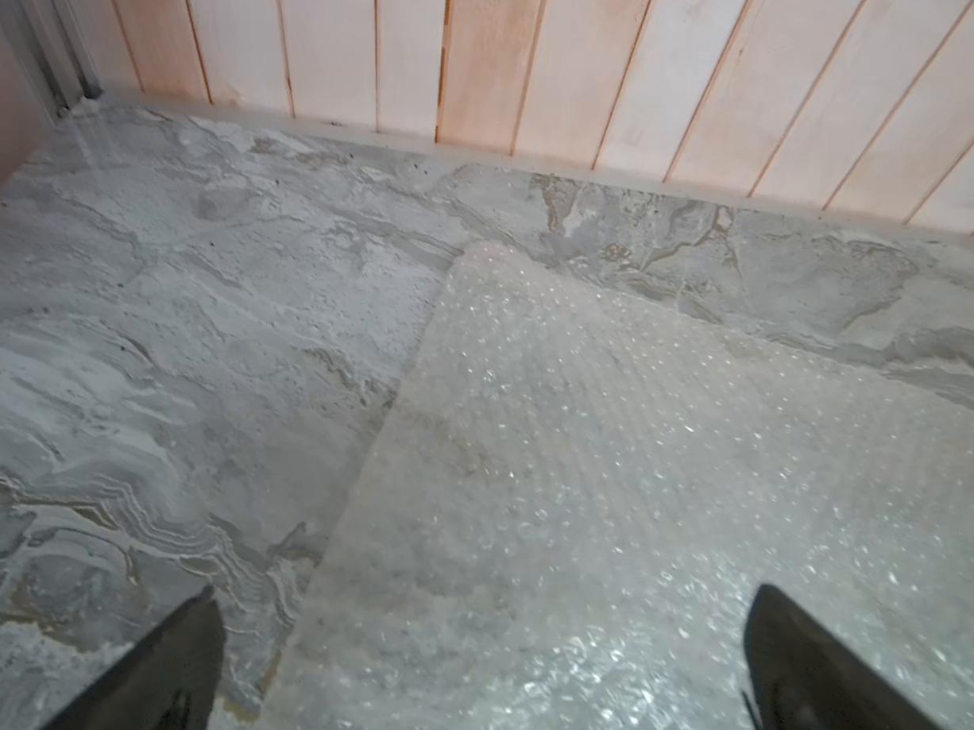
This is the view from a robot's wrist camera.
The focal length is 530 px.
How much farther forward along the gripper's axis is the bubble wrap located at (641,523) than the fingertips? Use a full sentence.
Moving straight along its axis, the tool tip reaches the level of the bubble wrap located at (641,523) after 120 mm.
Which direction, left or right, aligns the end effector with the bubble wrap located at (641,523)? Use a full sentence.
For alignment with the bubble wrap located at (641,523), the direction of travel is right.
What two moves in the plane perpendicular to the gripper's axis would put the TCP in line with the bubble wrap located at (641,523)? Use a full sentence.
The sideways and vertical offset from the gripper's axis to the bubble wrap located at (641,523) is 75 mm right and 112 mm down.
